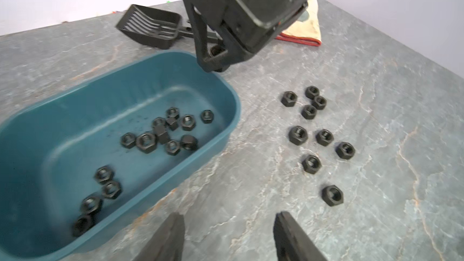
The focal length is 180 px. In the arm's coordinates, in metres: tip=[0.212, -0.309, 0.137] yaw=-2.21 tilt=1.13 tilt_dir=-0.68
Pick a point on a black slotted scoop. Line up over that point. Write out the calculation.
Black slotted scoop: pixel (151, 25)
Going straight down, the gripper lands at: (218, 245)
Error right in the image ≈ -0.160 m
Error up in the image ≈ 0.392 m
Image right, in the arm's axes = (cos(yaw), sin(yaw)) = (cos(-2.21), sin(-2.21)) = (-0.597, -0.803)
Image up, in the arm's axes = (-sin(yaw), cos(yaw)) = (0.803, -0.597)
Move = error right × image right + error up × image up = -0.160 × (-0.597, -0.803) + 0.392 × (0.803, -0.597) = (0.410, -0.106) m
Goal = tip + move = (0.212, -0.309) + (0.410, -0.106) = (0.622, -0.415) m
Distance to move = √(0.410² + (-0.106)²) = 0.423 m
Already lined up (within 0.02 m)? 0.423 ≥ 0.02, so no
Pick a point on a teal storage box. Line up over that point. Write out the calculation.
Teal storage box: pixel (42, 156)
Going straight down, the gripper lands at: (218, 245)
Error right in the image ≈ -0.219 m
Error up in the image ≈ 0.085 m
Image right, in the arm's axes = (cos(yaw), sin(yaw)) = (cos(-2.21), sin(-2.21)) = (-0.597, -0.803)
Image up, in the arm's axes = (-sin(yaw), cos(yaw)) = (0.803, -0.597)
Move = error right × image right + error up × image up = -0.219 × (-0.597, -0.803) + 0.085 × (0.803, -0.597) = (0.199, 0.125) m
Goal = tip + move = (0.212, -0.309) + (0.199, 0.125) = (0.411, -0.184) m
Distance to move = √(0.199² + 0.125²) = 0.235 m
Already lined up (within 0.02 m)? 0.235 ≥ 0.02, so no
